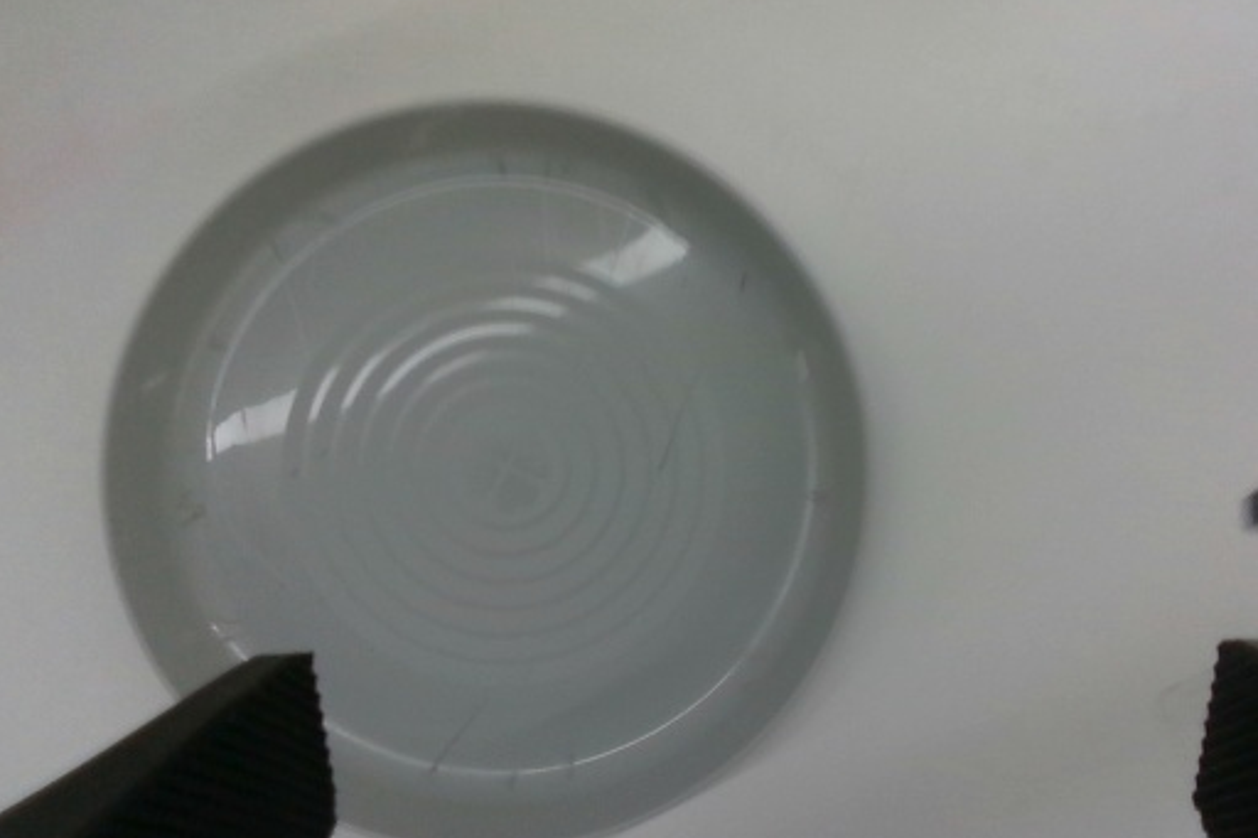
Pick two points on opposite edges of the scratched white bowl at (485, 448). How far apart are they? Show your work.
Actual span ~ 18.9 cm
Edges: (195, 239), (784, 698)
Span in pixels = sqrt((784 - 195)**2 + (698 - 239)**2) = 747 px
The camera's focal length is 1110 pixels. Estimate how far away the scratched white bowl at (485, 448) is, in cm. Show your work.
Depth = focal length * actual span / span in pixels = 1110 * 18.9 / 747 = 28.1 cm
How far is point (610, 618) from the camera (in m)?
0.282
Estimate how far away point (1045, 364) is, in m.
0.292
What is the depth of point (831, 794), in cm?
28.5
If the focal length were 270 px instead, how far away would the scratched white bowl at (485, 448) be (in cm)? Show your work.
Depth = focal length * actual span / span in pixels = 270 * 18.9 / 747 = 6.8 cm
